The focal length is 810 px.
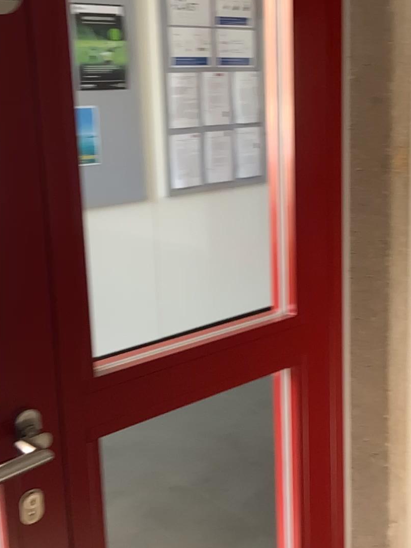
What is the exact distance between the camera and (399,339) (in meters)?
1.49

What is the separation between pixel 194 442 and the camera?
11.4 feet

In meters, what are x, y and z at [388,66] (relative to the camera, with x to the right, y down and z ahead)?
(0.31, -0.35, 1.36)

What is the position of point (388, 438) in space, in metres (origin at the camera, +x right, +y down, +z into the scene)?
(0.34, 0.31, 1.52)

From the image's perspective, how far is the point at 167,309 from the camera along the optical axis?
15.6 ft

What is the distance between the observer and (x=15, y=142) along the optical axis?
101 cm

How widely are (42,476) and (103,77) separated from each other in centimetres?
336

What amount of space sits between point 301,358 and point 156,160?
125 inches

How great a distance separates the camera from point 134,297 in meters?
4.56

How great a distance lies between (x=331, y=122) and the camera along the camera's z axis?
140 cm

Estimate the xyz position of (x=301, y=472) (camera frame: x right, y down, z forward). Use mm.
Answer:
(175, 363, 1490)

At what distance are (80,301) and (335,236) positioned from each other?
0.54 meters

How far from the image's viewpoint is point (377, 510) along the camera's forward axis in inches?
61.3

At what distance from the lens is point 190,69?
455cm

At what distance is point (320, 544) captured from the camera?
1.56 m
